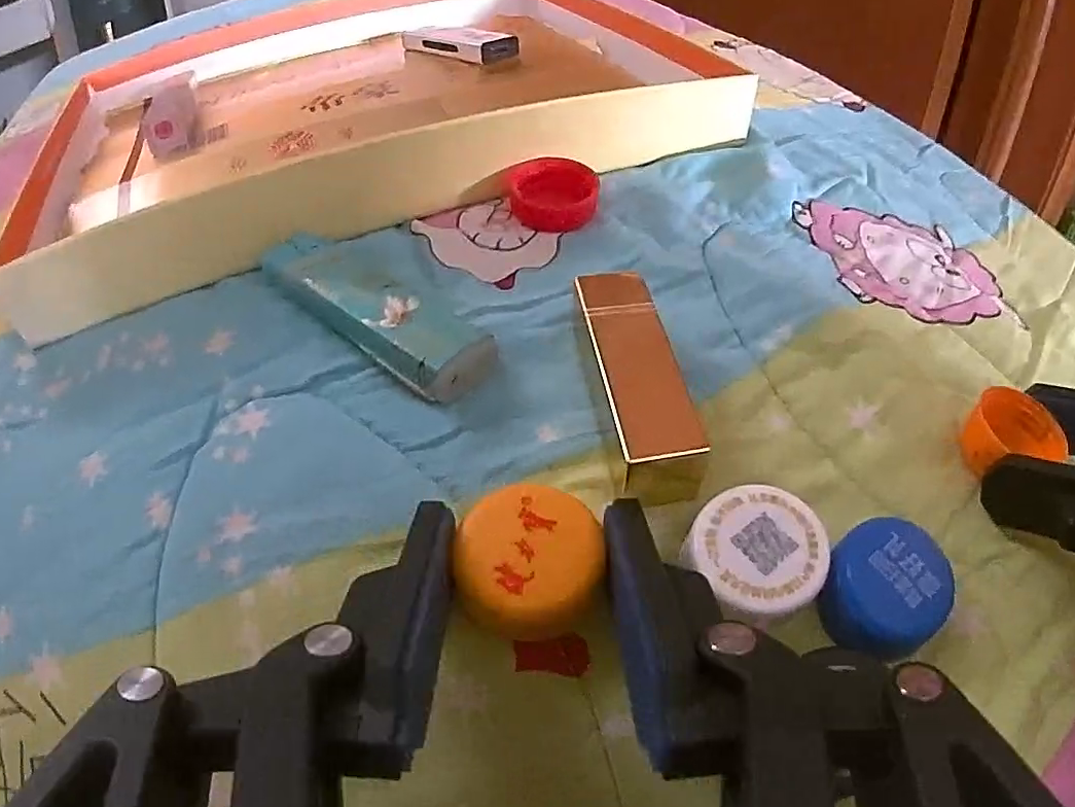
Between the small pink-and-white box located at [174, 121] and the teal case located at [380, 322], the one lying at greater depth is the small pink-and-white box.
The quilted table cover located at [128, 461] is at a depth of 5 inches.
